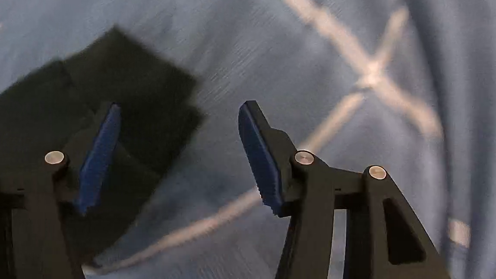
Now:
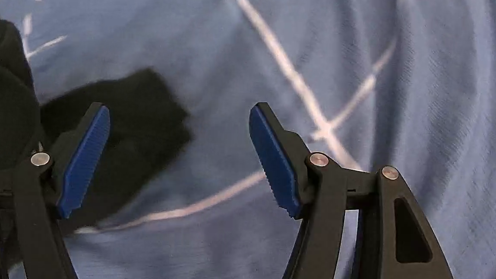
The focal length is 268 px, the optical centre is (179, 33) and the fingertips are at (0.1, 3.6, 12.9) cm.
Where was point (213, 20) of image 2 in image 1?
out of view
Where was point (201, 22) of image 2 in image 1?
out of view
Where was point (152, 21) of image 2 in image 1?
out of view
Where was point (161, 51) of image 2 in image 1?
[129, 12]
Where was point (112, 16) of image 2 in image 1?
out of view
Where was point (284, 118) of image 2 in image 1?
[318, 71]
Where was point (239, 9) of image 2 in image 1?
out of view
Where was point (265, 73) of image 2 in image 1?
[277, 20]
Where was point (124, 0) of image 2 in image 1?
out of view
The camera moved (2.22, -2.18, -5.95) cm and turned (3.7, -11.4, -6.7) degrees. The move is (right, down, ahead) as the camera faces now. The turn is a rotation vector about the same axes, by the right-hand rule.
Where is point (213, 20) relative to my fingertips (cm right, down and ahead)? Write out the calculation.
Same point in image 1: out of view, so can't triangulate
Depth by eye ≈ 26.3 cm
Right of the camera = (x − centre x) × depth ÷ focal length = (213 − 179) × 26.3 ÷ 268 = 3.3 cm
Down from the camera = (y − centre y) × depth ÷ focal length = (20 − 33) × 26.3 ÷ 268 = -1.3 cm
Offset = (right, down, depth) − fingertips = (3.3, -1.3, 26.3) − (0.1, 3.6, 12.9) = (3.2, -4.9, 13.4) cm
Is that point where the fingertips would close? no
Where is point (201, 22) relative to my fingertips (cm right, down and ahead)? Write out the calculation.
Same point in image 1: out of view, so can't triangulate
Depth by eye ≈ 27.2 cm
Right of the camera = (x − centre x) × depth ÷ focal length = (201 − 179) × 27.2 ÷ 268 = 2.2 cm
Down from the camera = (y − centre y) × depth ÷ focal length = (22 − 33) × 27.2 ÷ 268 = -1.1 cm
Offset = (right, down, depth) − fingertips = (2.2, -1.1, 27.2) − (0.1, 3.6, 12.9) = (2.1, -4.7, 14.3) cm
Is that point where the fingertips would close? no
